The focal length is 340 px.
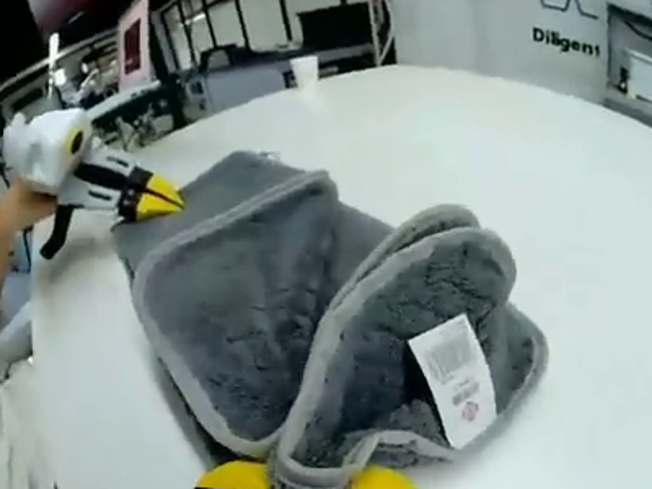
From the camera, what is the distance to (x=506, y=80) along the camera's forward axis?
848 millimetres

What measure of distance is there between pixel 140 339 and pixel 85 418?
0.225ft

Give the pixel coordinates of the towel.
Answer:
[310, 318]

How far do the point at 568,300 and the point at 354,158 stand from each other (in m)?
0.28

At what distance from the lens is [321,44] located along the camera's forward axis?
275.6 cm

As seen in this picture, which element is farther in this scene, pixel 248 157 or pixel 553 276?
pixel 248 157

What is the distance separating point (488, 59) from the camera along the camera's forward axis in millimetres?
2212

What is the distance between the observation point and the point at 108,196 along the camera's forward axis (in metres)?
0.29

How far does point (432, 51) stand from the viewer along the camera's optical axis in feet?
7.71

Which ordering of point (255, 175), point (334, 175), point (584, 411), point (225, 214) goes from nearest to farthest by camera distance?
point (584, 411) → point (225, 214) → point (255, 175) → point (334, 175)

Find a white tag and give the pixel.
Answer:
(457, 377)

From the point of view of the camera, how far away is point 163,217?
1.026ft

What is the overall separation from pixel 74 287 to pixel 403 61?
2949 mm

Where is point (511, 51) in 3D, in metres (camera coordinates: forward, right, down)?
(2.067, 1.417, -1.538)

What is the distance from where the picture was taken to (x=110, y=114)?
23.88 inches

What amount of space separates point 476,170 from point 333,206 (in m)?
0.20

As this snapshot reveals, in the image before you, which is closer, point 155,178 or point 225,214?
point 225,214

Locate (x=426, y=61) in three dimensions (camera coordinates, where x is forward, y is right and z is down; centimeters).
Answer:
(244.0, 82.0, -151.1)

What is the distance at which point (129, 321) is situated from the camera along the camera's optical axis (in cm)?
22.2
